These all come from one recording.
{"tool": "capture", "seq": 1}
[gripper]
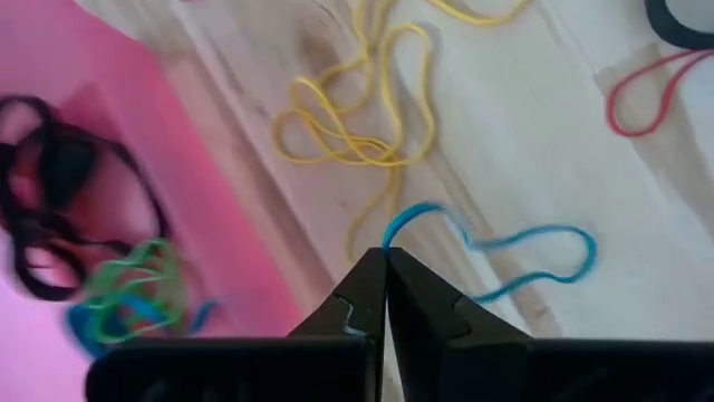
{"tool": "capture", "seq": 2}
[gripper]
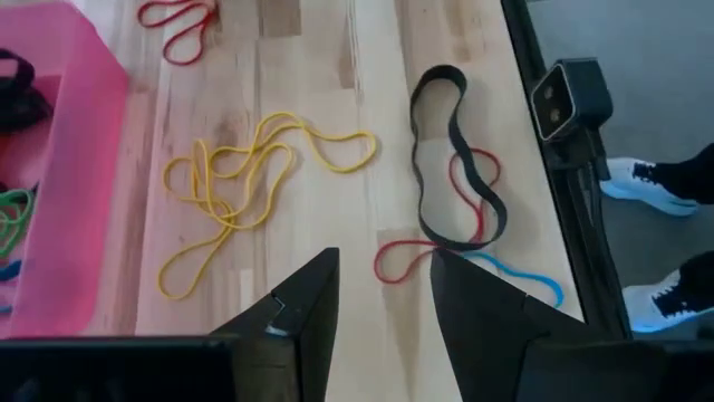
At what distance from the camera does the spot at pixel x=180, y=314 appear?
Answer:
264 mm.
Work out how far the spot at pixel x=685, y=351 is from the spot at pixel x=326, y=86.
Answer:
311 mm.
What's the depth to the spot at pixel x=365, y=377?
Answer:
243 mm.
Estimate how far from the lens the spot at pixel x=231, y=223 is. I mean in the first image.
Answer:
243 mm.
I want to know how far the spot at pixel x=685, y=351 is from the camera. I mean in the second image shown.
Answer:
36 mm.
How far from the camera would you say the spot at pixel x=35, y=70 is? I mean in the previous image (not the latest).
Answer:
258 mm.
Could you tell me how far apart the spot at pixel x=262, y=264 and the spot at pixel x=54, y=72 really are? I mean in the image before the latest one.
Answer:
205 mm.
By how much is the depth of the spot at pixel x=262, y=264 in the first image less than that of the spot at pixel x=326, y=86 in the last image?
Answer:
74 mm.
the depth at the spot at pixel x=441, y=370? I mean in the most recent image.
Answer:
242 mm.
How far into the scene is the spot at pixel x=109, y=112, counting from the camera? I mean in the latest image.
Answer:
301 mm.
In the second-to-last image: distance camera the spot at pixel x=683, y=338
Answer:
195 mm.
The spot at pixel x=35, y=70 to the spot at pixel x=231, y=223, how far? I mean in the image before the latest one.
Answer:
184 mm.
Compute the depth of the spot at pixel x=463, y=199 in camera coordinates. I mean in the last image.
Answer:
277 mm.
